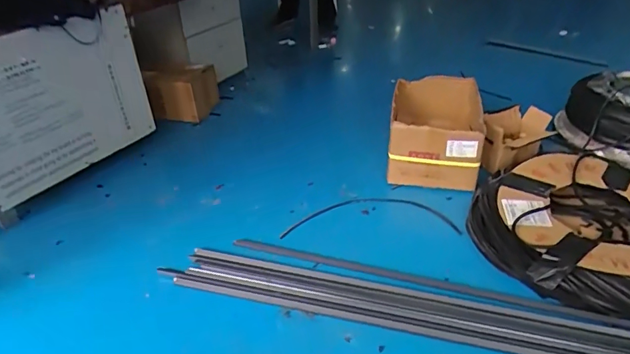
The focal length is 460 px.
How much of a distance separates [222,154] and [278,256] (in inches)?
20.69

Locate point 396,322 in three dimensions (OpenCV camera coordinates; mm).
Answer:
(167, 298, 932)

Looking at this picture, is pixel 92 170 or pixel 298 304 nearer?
pixel 298 304

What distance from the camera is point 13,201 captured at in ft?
4.010

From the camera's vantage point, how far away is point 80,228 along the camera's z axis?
1.226 metres

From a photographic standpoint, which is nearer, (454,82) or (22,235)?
(22,235)

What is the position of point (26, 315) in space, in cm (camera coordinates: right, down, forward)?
(-65.5, 31.5, 103.4)

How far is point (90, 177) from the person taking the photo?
1402 millimetres

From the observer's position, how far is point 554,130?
1.331m

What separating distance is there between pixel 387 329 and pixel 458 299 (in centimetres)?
16.8

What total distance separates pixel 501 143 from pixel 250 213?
74.9 cm

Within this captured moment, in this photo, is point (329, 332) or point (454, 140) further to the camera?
point (454, 140)

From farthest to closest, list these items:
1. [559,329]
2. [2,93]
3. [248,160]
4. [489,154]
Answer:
[248,160], [489,154], [2,93], [559,329]

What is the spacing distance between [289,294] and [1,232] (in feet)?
2.727

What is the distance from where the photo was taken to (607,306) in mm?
922

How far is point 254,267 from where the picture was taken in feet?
3.511

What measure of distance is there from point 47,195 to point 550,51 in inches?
101.51

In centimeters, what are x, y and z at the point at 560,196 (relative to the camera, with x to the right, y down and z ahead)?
(64.4, 5.2, 119.4)

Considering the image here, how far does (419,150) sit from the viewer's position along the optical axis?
4.205ft

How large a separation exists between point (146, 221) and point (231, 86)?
0.973 metres

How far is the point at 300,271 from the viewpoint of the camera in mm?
1060

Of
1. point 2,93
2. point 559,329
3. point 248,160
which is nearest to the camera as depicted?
point 559,329

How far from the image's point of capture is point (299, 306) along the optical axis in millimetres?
981
